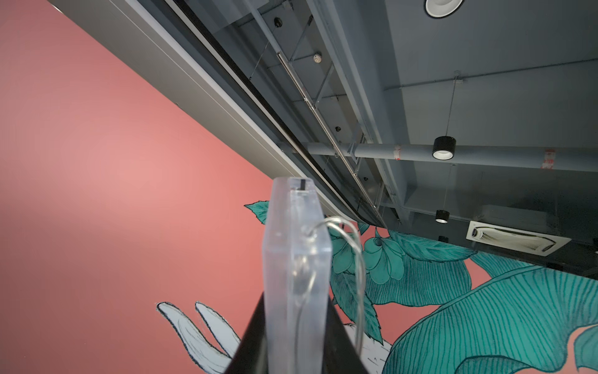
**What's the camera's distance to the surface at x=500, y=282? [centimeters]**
Around 50.1 centimeters

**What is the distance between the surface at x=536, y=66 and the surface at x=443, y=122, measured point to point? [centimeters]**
Around 96.5 centimeters

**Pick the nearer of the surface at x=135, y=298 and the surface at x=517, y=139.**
The surface at x=135, y=298

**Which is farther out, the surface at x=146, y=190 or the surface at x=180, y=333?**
The surface at x=180, y=333

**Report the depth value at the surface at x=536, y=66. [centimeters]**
Around 185.4 centimeters

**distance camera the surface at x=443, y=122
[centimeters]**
Around 278.1 centimeters

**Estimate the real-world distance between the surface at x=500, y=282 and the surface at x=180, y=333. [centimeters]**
Around 78.6 centimeters

